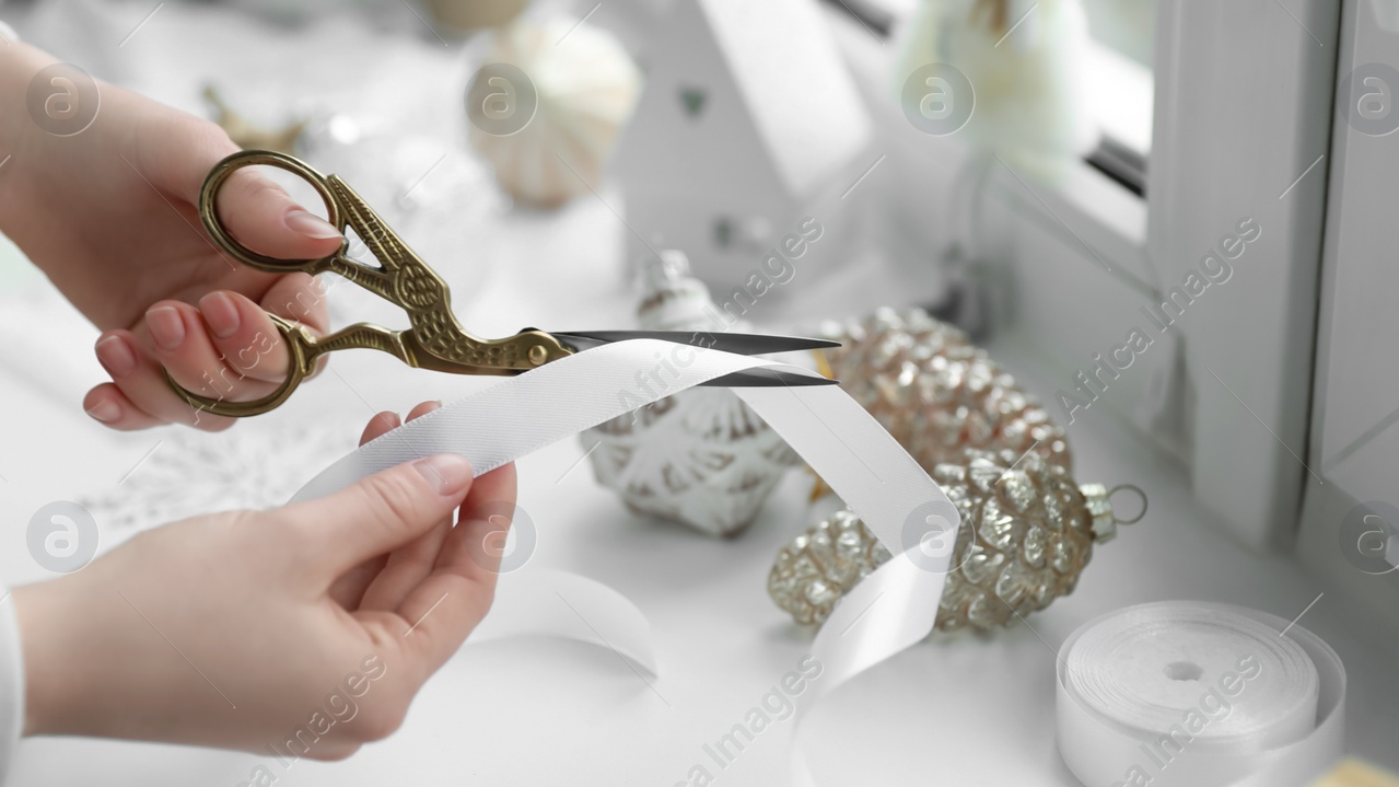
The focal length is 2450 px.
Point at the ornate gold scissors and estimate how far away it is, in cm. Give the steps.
Pixel: (430, 307)
Edges: (203, 228), (829, 380)
Size in pixels = sqrt((829 - 203)^2 + (380 - 228)^2) = 644 px
Actual size ≈ 12.4 cm
Distance from the camera = focal length * actual size / size in pixels = 2450 * 12.4 / 644 = 47.2 cm
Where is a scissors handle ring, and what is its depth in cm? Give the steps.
Pixel: (272, 400)
Edges: (197, 409), (316, 348)
Size in pixels = sqrt((316 - 197)^2 + (409 - 348)^2) = 134 px
Actual size ≈ 2.6 cm
Distance from the camera = focal length * actual size / size in pixels = 2450 * 2.6 / 134 = 47.5 cm
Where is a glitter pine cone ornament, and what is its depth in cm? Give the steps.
Pixel: (987, 555)
Edges: (769, 583), (1144, 513)
Size in pixels = sqrt((1144 - 769)^2 + (583 - 513)^2) = 381 px
Actual size ≈ 7.8 cm
Distance from the camera = focal length * actual size / size in pixels = 2450 * 7.8 / 381 = 50.2 cm
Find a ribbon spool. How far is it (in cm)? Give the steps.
Pixel: (1180, 701)
Edges: (1058, 728), (1338, 662)
Size in pixels = sqrt((1338 - 1058)^2 + (728 - 662)^2) = 288 px
Actual size ≈ 5.5 cm
Distance from the camera = focal length * actual size / size in pixels = 2450 * 5.5 / 288 = 46.8 cm
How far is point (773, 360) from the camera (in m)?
0.482
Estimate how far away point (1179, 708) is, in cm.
46.1
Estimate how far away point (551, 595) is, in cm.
51.2
